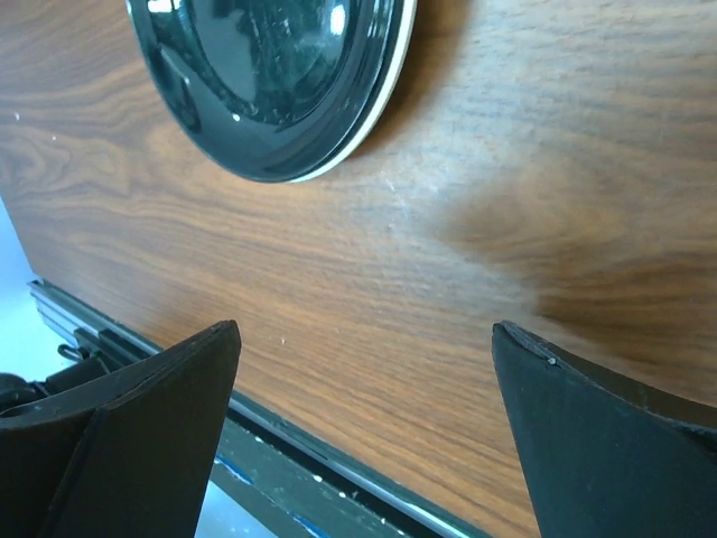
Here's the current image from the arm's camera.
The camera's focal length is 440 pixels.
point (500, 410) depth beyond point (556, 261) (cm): 3.9
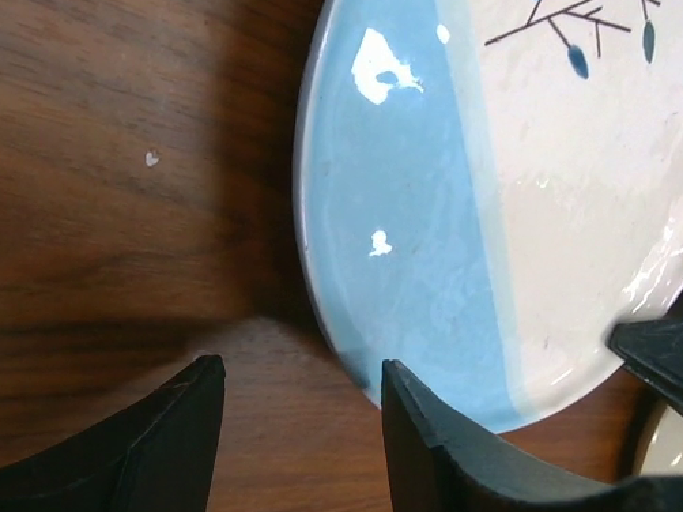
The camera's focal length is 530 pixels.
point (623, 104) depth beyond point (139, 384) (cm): 5.6
